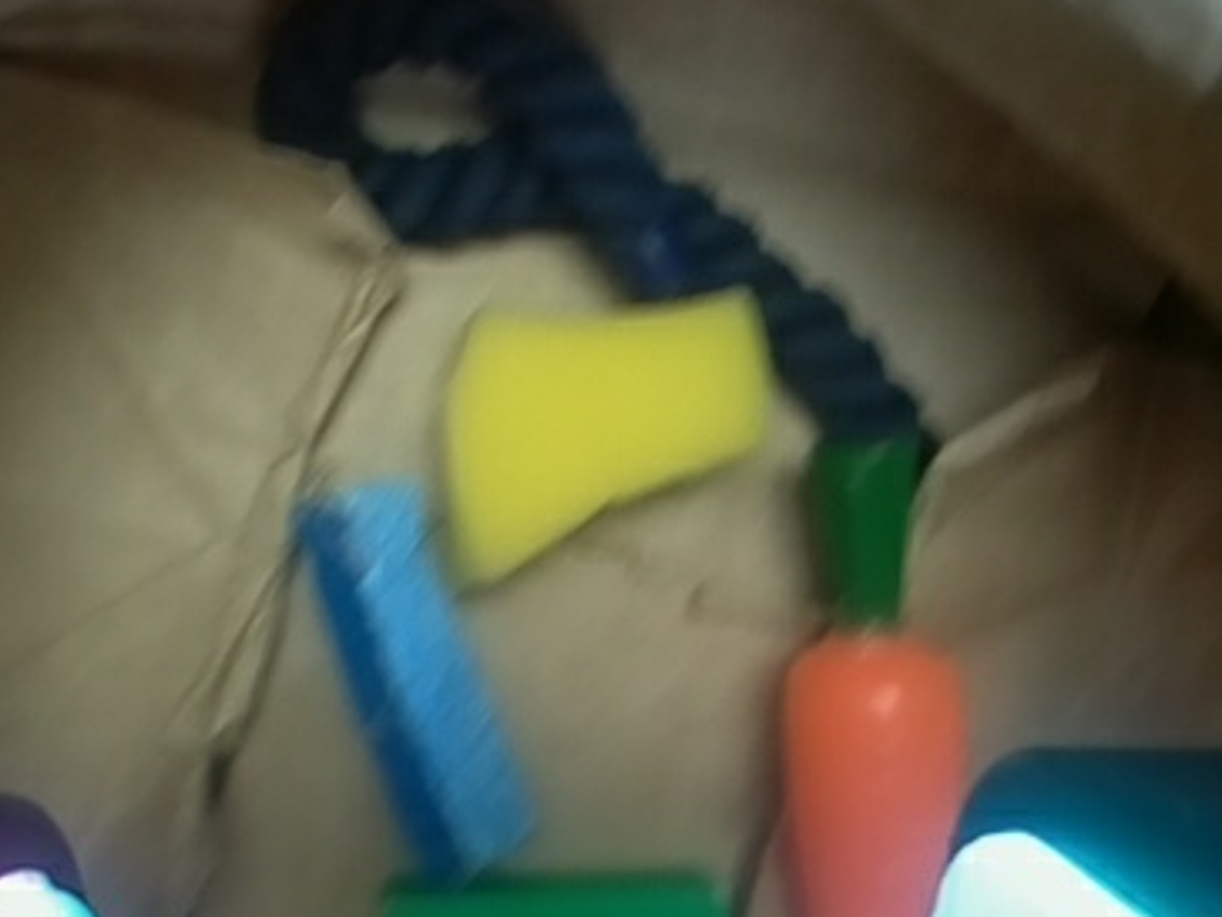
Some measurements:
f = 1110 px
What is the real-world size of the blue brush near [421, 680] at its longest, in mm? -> I'd say 66 mm.
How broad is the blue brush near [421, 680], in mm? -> Maybe 21 mm.
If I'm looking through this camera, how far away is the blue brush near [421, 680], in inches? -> Its depth is about 7.0 in.
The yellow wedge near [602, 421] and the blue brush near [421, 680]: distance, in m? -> I'd say 0.051 m.
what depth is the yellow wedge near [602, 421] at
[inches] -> Somewhere near 7.0 in.
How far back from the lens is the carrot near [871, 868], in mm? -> Roughly 178 mm from the viewpoint.
